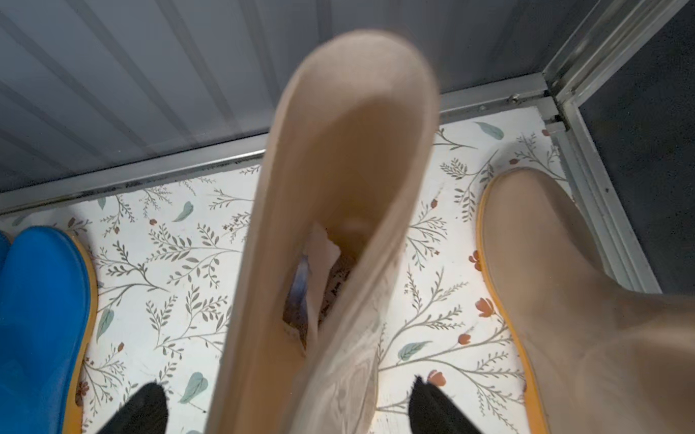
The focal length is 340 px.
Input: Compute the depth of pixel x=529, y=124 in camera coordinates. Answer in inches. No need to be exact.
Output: 15 in
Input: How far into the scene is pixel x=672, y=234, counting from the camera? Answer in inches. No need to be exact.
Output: 14 in
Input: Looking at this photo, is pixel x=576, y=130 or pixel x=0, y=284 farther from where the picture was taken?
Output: pixel x=576, y=130
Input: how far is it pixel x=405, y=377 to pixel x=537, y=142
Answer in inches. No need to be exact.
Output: 10 in
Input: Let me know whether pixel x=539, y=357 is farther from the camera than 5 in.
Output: yes
